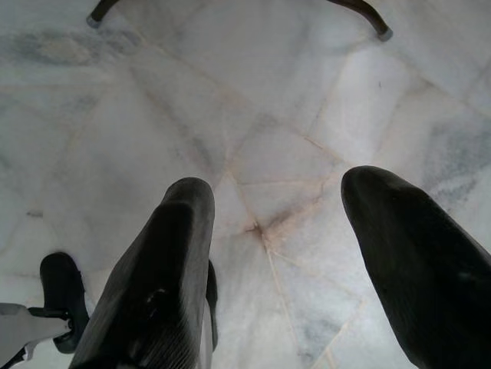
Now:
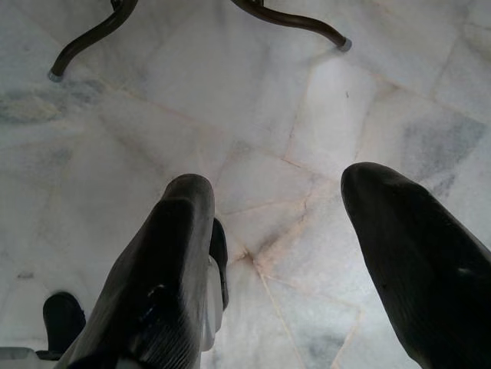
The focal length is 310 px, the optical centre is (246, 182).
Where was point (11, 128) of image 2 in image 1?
[41, 67]
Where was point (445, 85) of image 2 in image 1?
[480, 90]
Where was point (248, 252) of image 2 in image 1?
[258, 225]
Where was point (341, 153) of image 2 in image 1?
[366, 141]
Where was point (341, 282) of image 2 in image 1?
[346, 269]
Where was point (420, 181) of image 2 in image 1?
[441, 181]
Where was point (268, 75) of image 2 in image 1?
[304, 53]
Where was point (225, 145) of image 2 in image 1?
[251, 116]
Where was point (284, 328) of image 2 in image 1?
[282, 306]
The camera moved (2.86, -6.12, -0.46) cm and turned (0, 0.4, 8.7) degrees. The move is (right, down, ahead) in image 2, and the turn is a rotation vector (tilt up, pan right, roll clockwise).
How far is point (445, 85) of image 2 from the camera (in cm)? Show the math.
In image 1: (480, 90)
Lens distortion: small
Without the rotation = (480, 90) rotated by (0, -0.4, -8.7) degrees = (460, 56)
Disparity in y = 56 - 85 = -29 px
Pixels from centre = 56 - 182 = -126 px
Depth = (focal length * move down - pixels from centre * move ahead) / disparity = (310 * (-6.12) - (-126) * (-0.46)) / (-29) = (-1897.2 - 57.96) / (-29) = -1955.16 / (-29) = 67.4 cm
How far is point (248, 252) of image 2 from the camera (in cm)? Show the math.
In image 1: (258, 225)
Lens distortion: small
Without the rotation = (258, 225) rotated by (0, -0.4, -8.7) degrees = (262, 223)
Disparity in y = 223 - 252 = -29 px
Pixels from centre = 223 - 182 = 41 px
Depth = (focal length * move down - pixels from centre * move ahead) / disparity = (310 * (-6.12) - 41 * (-0.46)) / (-29) = (-1897.2 - (-18.86)) / (-29) = -1878.34 / (-29) = 64.8 cm
